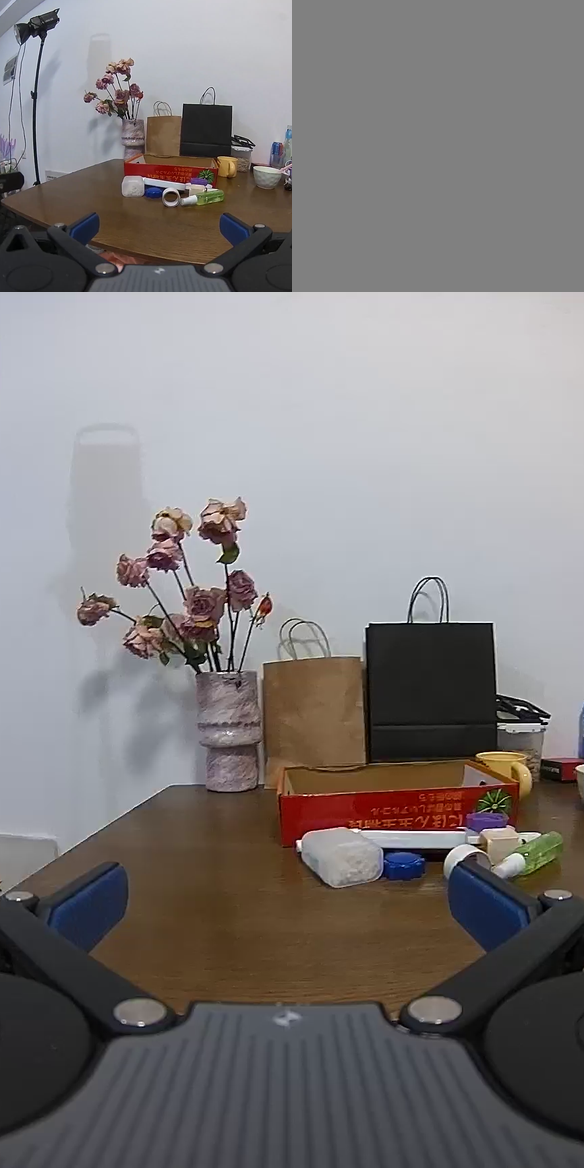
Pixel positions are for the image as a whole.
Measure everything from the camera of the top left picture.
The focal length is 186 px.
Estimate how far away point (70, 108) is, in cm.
121.7
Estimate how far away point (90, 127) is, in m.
1.200
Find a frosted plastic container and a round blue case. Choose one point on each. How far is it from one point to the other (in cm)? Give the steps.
Frosted plastic container: pixel (133, 186), depth ≈ 53.0 cm
Round blue case: pixel (153, 192), depth ≈ 52.2 cm
Difference across the image ≈ 6.0 cm
Depth difference = 53.0 - 52.2 = 0.8 cm
Distance = √(difference across the image² + depth difference²) = √(6.0² + 0.8²) = 6.1 cm
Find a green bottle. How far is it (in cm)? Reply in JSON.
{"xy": [203, 198], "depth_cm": 47.5}
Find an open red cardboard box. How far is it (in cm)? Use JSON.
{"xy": [171, 174], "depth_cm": 62.8}
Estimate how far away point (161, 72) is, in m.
0.983
